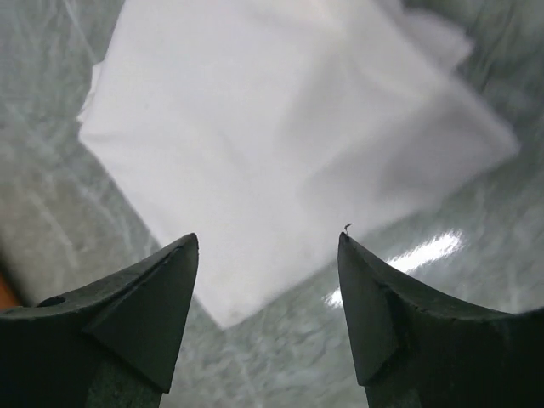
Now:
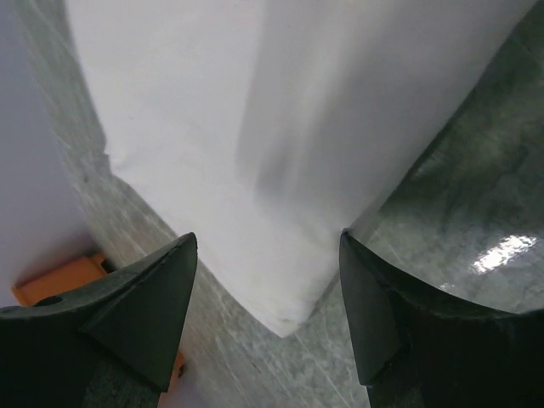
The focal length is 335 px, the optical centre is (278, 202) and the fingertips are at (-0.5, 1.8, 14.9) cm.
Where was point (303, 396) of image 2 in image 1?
[205, 386]
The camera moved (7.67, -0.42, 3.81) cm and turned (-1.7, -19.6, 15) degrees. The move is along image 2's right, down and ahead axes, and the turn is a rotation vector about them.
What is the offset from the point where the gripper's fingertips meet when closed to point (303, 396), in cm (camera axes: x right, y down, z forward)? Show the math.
Match in image 1: (205, 386)
Lens distortion: small
With the camera's turn undone = (205, 386) rotated by (1.7, 19.6, -15) degrees = (368, 372)
Shift in x = 368 - 303 = 65 px
Pixels from centre = 368 - 278 = 90 px
Depth = (focal length * move right - pixels from centre * move ahead) / shift = (335 * 7.67 - 90 * 3.81) / 65 = (2569.45 - 342.9) / 65 = 2226.55 / 65 = 34.3 cm
Right of the camera: about 2.5 cm
Down from the camera: about 20.1 cm
From the fingertips = (right, down, depth) - fingertips = (2.5, 20.1, 34.3) - (-0.5, 1.8, 14.9) = (3.0, 18.3, 19.4) cm
Between the fingers? no
